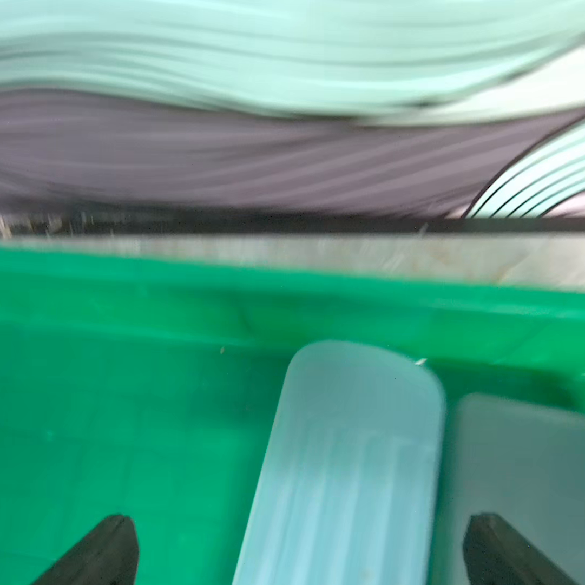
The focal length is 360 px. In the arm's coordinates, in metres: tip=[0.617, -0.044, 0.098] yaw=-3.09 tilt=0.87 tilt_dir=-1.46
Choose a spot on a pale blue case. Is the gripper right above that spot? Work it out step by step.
Pale blue case: pixel (339, 490)
Where the gripper would land: (315, 509)
Gap right in the image ≈ 0.010 m
Gap up in the image ≈ 0.008 m
Image right, in the arm's axes = (cos(yaw), sin(yaw)) = (cos(-3.09), sin(-3.09)) = (-0.999, -0.052)
Image up, in the arm's axes = (-sin(yaw), cos(yaw)) = (0.052, -0.999)
Move = gap right * image right + gap up * image up = 0.010 * (-0.999, -0.052) + 0.008 * (0.052, -0.999) = (-0.010, -0.009) m
Target = tip + move = (0.617, -0.044) + (-0.010, -0.009) = (0.607, -0.053) m
Length of the move = sqrt((-0.010)^2 + (-0.009)^2) = 0.013 m
Lined up (within 0.02 m)? 0.013 < 0.02, so yes
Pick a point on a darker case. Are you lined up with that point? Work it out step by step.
Darker case: pixel (541, 474)
Where the gripper would land: (315, 509)
Gap right in the image ≈ 0.099 m
Gap up in the image ≈ 0.013 m
Image right, in the arm's axes = (cos(yaw), sin(yaw)) = (cos(-3.09), sin(-3.09)) = (-0.999, -0.052)
Image up, in the arm's axes = (-sin(yaw), cos(yaw)) = (0.052, -0.999)
Move = gap right * image right + gap up * image up = 0.099 * (-0.999, -0.052) + 0.013 * (0.052, -0.999) = (-0.098, -0.018) m
Target = tip + move = (0.617, -0.044) + (-0.098, -0.018) = (0.519, -0.062) m
Length of the move = sqrt((-0.098)^2 + (-0.018)^2) = 0.100 m
Lined up (within 0.02 m)? 0.100 >= 0.02, so no
